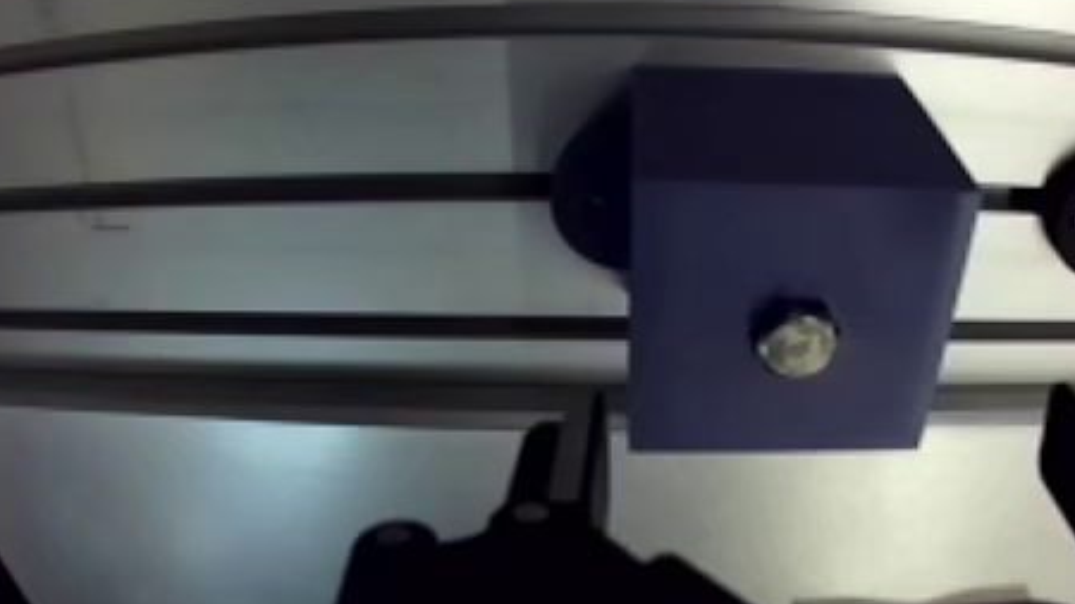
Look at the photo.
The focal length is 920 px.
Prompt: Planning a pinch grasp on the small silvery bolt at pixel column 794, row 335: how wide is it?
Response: 0.7 inches

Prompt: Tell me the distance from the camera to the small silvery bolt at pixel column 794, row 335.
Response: 7.9 inches

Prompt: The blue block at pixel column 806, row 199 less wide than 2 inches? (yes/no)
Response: No

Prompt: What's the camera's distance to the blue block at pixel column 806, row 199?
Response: 7.4 inches

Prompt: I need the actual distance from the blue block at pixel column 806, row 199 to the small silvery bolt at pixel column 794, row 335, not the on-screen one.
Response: 1.3 inches

